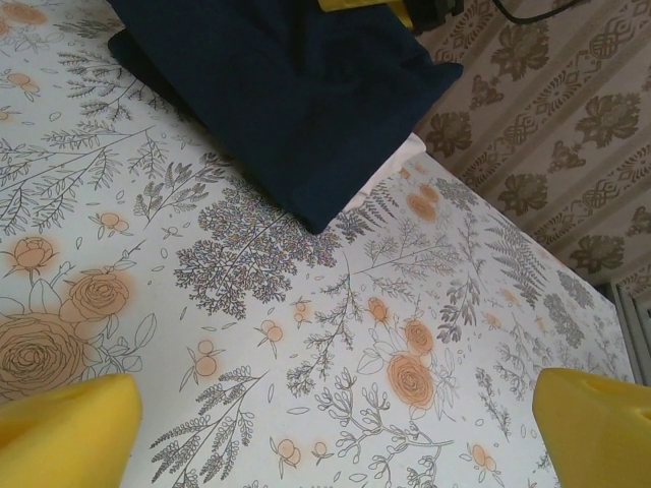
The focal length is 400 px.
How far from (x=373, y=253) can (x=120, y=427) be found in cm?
27.3

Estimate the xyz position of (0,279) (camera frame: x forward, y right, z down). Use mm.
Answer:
(187, -157, 16)

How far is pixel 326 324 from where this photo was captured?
269mm

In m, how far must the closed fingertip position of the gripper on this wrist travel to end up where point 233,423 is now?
0.130

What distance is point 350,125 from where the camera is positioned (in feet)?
0.995

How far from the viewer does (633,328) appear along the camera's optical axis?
20.46 inches

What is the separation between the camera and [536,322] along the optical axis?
0.408 m

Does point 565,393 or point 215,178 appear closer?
point 565,393

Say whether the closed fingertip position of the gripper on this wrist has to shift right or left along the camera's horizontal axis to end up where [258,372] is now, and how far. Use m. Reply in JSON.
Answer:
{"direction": "left", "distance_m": 0.041}

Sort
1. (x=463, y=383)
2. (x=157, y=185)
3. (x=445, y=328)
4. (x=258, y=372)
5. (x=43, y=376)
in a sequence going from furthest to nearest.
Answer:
(x=445, y=328) > (x=463, y=383) > (x=157, y=185) > (x=258, y=372) > (x=43, y=376)

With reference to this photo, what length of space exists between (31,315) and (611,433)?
0.222 metres

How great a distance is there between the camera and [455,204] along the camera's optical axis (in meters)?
0.486

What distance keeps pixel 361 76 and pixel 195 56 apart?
0.129 meters

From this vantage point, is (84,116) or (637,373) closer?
(84,116)

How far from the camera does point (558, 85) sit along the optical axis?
0.494 metres

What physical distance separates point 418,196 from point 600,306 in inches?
11.60

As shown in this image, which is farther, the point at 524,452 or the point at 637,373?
the point at 637,373

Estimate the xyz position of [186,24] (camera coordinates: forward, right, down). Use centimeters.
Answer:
(29.9, -10.9, -16.8)

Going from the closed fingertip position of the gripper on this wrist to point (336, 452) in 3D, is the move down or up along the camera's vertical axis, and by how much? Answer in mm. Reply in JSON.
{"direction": "down", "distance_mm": 80}

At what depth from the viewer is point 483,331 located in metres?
0.353

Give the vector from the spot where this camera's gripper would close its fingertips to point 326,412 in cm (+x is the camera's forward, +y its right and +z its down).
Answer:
(13.5, -0.4, 6.3)

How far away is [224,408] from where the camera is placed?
202 millimetres

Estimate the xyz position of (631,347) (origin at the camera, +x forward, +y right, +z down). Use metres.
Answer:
(0.483, 0.373, 0.127)

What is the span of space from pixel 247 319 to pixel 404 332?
0.125 m

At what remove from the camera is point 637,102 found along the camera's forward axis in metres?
0.465

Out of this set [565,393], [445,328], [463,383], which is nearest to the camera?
[565,393]

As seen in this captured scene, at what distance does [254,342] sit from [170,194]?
11.9 centimetres
